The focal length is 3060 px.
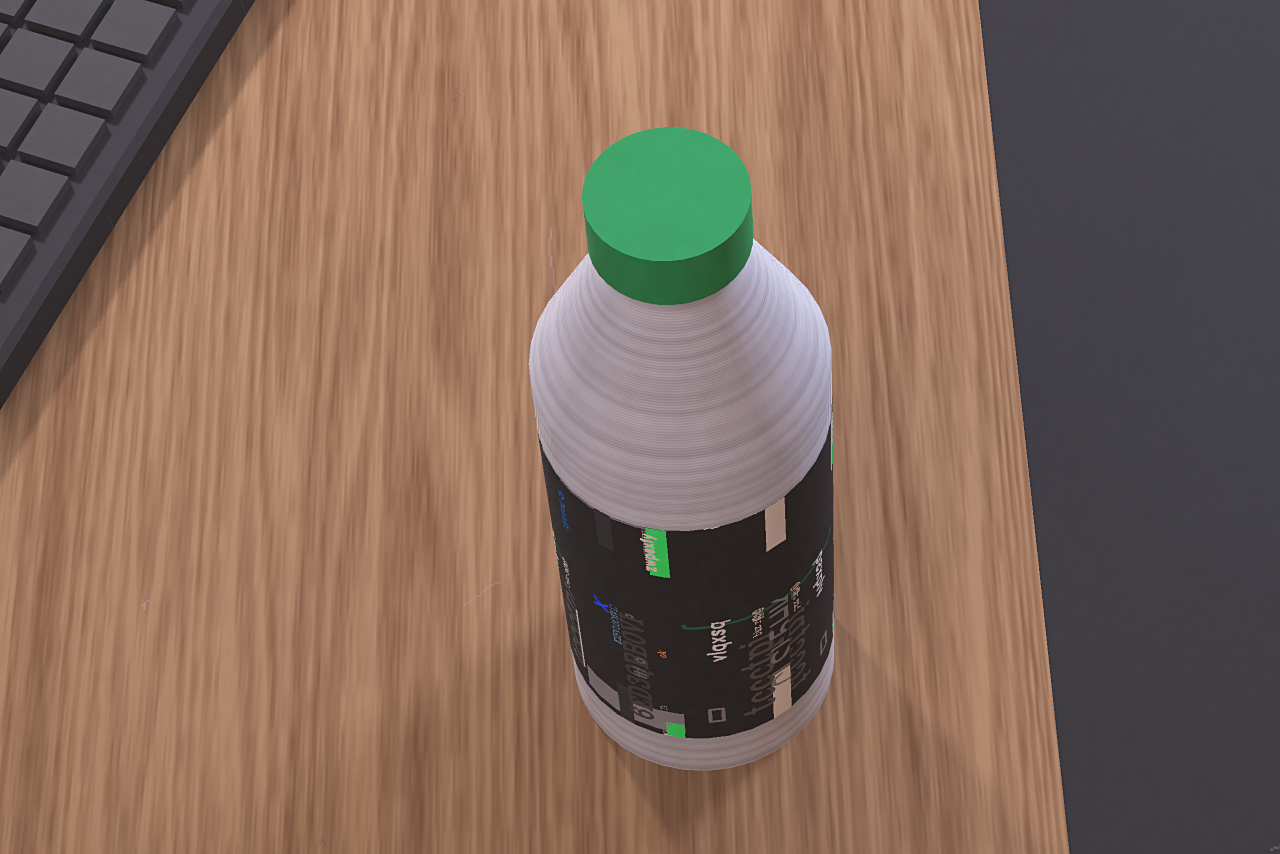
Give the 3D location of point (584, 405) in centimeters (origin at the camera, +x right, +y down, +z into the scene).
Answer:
(-1.0, -0.4, 56.5)

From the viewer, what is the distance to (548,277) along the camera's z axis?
29.03 inches

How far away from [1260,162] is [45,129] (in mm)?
297

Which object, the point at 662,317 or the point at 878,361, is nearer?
the point at 662,317

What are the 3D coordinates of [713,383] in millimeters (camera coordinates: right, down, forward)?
(13, -8, 556)

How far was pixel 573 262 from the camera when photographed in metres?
0.74

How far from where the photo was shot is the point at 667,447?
562 mm

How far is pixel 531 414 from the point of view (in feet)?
2.35

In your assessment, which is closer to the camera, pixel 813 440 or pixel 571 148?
pixel 813 440

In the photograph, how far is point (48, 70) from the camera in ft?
2.50

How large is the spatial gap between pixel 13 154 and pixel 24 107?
0.01 meters

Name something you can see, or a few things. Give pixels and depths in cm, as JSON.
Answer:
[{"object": "bottle", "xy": [688, 461], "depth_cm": 56.3}]

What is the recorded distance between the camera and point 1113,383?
711 mm

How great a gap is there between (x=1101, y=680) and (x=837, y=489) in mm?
76

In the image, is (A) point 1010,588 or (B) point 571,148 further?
(B) point 571,148

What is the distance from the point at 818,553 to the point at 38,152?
0.798 feet

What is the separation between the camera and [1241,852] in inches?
25.35

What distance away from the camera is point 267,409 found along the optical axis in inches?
28.37
